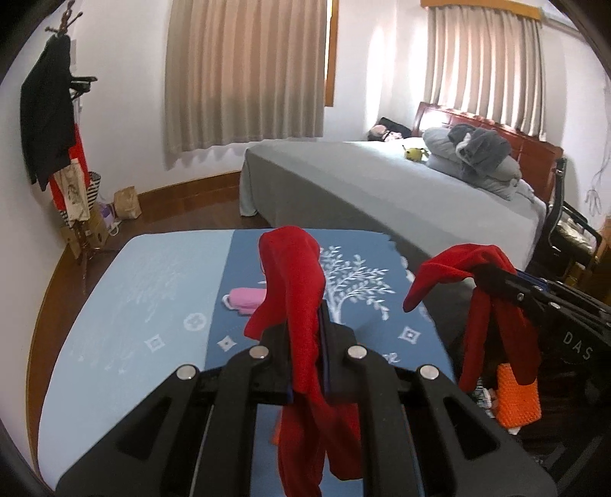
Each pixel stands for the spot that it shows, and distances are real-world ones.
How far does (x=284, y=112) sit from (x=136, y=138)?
53.06 inches

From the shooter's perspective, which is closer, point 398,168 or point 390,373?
point 390,373

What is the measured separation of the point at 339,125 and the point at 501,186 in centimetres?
191.5

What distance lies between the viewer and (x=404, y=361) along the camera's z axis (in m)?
0.25

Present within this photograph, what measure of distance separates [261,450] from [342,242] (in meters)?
0.38

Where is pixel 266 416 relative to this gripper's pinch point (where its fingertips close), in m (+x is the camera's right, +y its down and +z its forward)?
(-0.042, 0.132, 0.063)

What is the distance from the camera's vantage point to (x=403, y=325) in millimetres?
301

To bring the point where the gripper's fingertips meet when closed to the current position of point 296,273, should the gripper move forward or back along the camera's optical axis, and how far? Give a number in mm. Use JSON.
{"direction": "back", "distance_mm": 23}

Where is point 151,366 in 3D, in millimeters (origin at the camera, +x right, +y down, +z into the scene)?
(-194, 142, 217)

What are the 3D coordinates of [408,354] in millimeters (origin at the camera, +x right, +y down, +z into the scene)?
(128, 131, 262)

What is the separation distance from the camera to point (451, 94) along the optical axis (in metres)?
1.80

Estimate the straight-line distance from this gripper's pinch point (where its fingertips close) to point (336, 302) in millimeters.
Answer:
211

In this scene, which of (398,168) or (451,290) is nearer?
(451,290)

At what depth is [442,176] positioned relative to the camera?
1.27 metres

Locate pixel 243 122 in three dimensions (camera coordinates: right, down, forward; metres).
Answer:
(-0.570, -1.124, 1.772)

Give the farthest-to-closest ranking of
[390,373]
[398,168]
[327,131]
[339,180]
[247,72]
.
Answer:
[327,131] > [247,72] > [398,168] > [339,180] > [390,373]

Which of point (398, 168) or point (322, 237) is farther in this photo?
point (398, 168)

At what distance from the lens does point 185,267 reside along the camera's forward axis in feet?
1.23

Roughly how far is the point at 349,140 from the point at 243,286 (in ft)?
8.95

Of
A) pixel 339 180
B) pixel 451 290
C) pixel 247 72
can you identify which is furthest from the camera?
pixel 247 72

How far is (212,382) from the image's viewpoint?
65 mm

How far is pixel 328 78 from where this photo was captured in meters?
2.03

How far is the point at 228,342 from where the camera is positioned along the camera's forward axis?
0.27m

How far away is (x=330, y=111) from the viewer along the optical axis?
2.27m

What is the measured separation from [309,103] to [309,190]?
60.74 inches

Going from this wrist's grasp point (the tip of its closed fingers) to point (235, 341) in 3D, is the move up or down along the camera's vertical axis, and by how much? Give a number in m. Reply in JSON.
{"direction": "down", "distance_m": 0.077}

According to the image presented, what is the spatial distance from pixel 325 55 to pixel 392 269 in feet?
8.22
